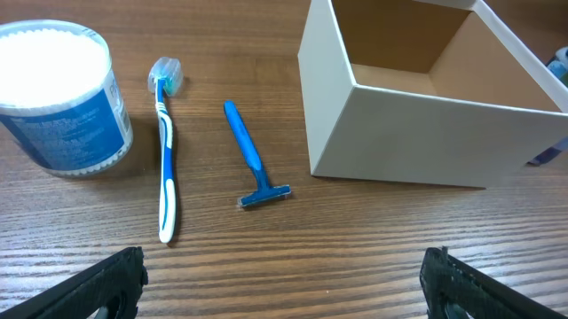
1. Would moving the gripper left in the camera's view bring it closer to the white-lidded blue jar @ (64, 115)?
yes
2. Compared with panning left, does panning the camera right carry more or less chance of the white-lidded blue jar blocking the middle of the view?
less
